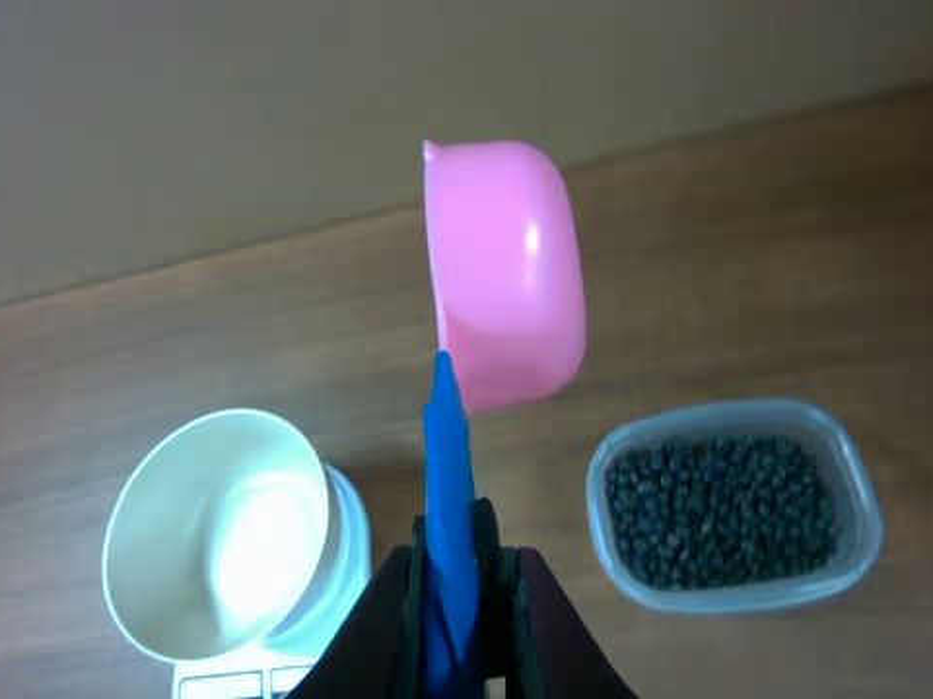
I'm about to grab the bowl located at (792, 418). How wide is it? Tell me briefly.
0.163 m, roughly.
